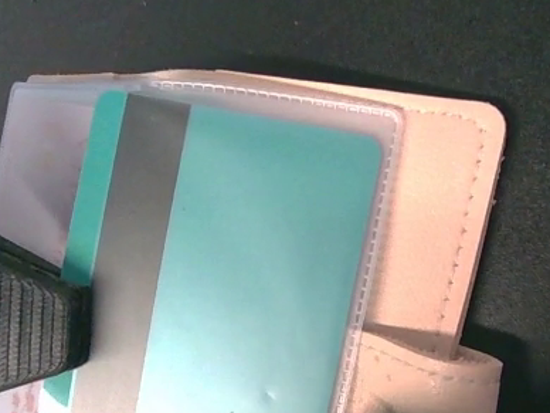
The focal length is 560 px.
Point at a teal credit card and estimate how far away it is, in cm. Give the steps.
Location: (221, 229)
Opposite edges: (95, 317), (340, 366)
Span in the image = sqrt((340 - 95)**2 + (366 - 317)**2) = 250 px
True span ~ 4.8 cm
Distance = focal length * true span / span in the image = 560 * 4.8 / 250 = 10.8 cm
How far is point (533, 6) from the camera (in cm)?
9.1
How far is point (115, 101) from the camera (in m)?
0.105
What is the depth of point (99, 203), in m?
0.106
